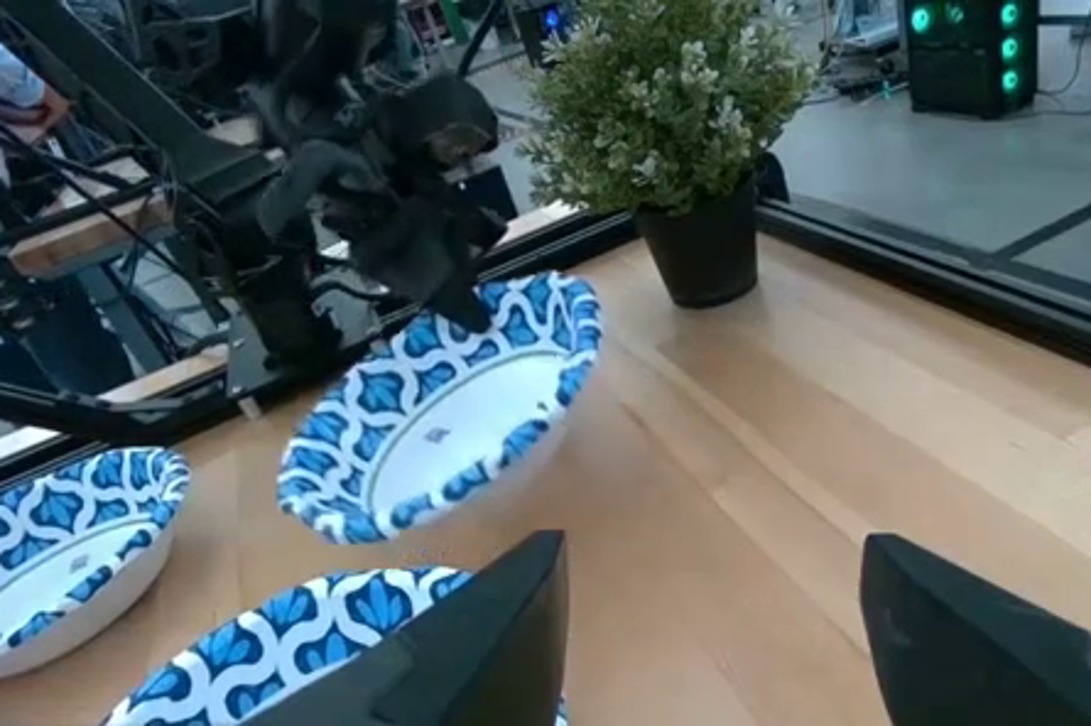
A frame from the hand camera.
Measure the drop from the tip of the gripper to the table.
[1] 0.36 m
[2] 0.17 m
2
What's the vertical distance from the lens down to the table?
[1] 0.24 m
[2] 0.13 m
1
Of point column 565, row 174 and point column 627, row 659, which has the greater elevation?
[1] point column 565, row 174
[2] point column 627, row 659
1
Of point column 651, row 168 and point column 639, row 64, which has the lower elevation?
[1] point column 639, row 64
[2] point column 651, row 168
2
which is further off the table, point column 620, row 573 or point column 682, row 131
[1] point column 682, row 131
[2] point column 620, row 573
1
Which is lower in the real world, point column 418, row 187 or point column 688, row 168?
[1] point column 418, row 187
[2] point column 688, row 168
2
